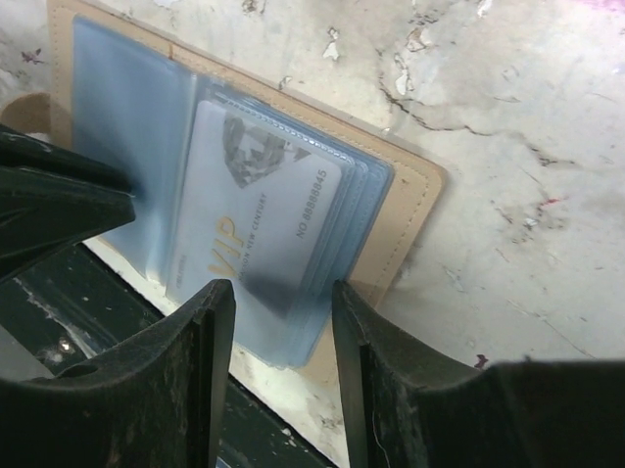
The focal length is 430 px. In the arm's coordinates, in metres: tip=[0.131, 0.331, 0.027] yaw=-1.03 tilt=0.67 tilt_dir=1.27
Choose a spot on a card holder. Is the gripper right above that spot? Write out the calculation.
Card holder: pixel (283, 203)
Spot straight below the gripper: (292, 279)
Error right in the image ≈ -0.004 m
Error up in the image ≈ 0.029 m
Image right, in the arm's axes = (cos(yaw), sin(yaw)) = (cos(-1.03), sin(-1.03)) = (0.515, -0.857)
Image up, in the arm's axes = (-sin(yaw), cos(yaw)) = (0.857, 0.515)
Move = error right × image right + error up × image up = -0.004 × (0.515, -0.857) + 0.029 × (0.857, 0.515) = (0.023, 0.018) m
Goal = tip + move = (0.131, 0.331) + (0.023, 0.018) = (0.154, 0.349) m
Distance to move = √(0.023² + 0.018²) = 0.029 m
Lined up (within 0.02 m)? 0.029 ≥ 0.02, so no
